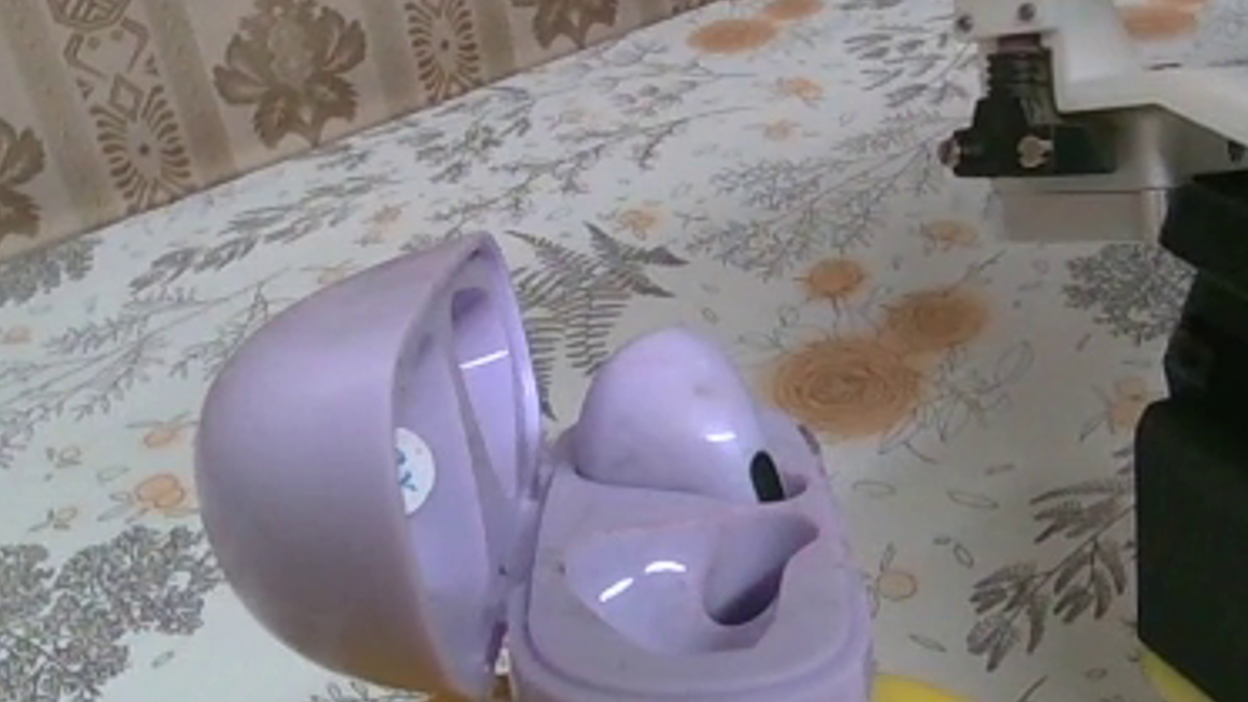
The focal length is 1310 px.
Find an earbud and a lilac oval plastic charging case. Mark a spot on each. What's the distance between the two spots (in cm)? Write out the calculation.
Earbud: at (670, 422), depth ≈ 8.9 cm
Lilac oval plastic charging case: at (654, 573), depth ≈ 7.9 cm
Gap across the image ≈ 0.8 cm
Depth gap = 8.9 − 7.9 = 1.0 cm
Total distance = √(gap across the image² + depth gap²) = √(0.8² + 1.0²) = 1.3 cm
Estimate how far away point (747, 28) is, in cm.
60.6
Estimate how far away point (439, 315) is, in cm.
8.5
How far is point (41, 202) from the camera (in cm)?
52.8
